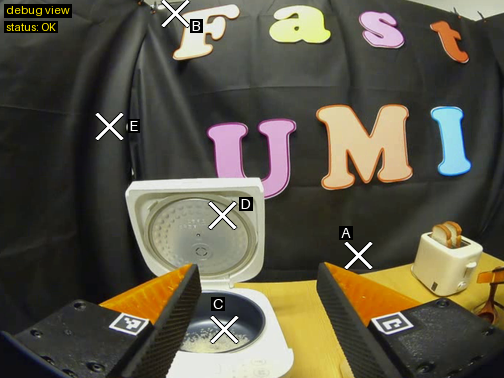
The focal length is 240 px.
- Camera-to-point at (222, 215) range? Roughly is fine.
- About 38 cm.
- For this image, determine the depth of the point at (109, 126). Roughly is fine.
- About 64 cm.
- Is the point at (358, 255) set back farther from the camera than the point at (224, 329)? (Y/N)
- Y.
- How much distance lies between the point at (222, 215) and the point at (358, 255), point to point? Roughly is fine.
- About 60 cm.
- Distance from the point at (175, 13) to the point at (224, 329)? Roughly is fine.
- About 130 cm.
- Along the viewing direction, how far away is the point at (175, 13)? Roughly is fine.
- About 72 cm.
